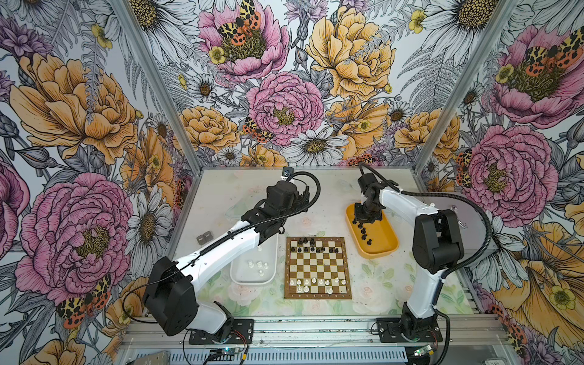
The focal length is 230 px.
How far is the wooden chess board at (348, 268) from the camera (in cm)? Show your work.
Actual size ≈ 23.5 cm
Opposite edges: (344, 237), (352, 298)
Size in the image = √((352 − 344)² + (298 − 237)²) = 62 px
Distance from the camera = focal length × actual size / size in the image = 230 × 23.5 / 62 = 87.2 cm
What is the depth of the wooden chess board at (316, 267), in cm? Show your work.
Actual size ≈ 24.1 cm
Opposite edges: (284, 267), (348, 267)
Size in the image = 348 − 284 = 64 px
Distance from the camera = focal length × actual size / size in the image = 230 × 24.1 / 64 = 86.6 cm
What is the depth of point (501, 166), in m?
0.776
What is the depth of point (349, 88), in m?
0.963
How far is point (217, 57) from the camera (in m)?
0.869
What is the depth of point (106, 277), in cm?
67.9
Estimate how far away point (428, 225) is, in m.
0.524
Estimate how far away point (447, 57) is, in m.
0.875
